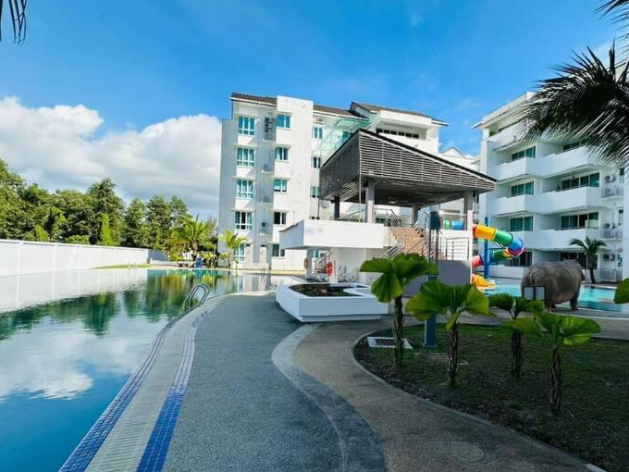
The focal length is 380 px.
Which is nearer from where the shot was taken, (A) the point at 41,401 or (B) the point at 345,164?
(A) the point at 41,401

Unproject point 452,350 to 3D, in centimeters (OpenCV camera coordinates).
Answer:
(201, 165, 534)

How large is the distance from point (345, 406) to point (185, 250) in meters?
55.4

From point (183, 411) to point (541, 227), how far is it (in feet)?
119

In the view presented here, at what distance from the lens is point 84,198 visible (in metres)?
51.2

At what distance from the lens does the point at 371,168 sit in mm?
17661

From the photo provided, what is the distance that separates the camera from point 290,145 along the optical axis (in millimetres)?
42735

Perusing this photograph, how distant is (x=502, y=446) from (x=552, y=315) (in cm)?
168

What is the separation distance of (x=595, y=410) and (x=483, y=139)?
3997cm

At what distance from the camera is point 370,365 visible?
661 centimetres

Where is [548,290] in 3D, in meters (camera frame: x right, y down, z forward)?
(8.55, 1.96, 13.25)

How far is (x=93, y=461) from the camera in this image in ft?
11.8

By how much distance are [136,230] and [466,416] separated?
192 feet

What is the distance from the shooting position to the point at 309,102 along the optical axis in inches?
1712

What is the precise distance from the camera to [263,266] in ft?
138

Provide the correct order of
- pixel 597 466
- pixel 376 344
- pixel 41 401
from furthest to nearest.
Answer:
pixel 376 344, pixel 41 401, pixel 597 466

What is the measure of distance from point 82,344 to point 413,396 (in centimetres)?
730

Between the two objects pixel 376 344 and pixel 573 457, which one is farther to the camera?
pixel 376 344

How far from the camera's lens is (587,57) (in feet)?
22.8

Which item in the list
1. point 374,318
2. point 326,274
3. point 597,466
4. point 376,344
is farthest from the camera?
point 326,274

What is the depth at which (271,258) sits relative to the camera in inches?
1645

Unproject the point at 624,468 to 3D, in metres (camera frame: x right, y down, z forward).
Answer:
(2.77, 2.07, 3.13)

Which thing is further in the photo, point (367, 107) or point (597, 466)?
point (367, 107)
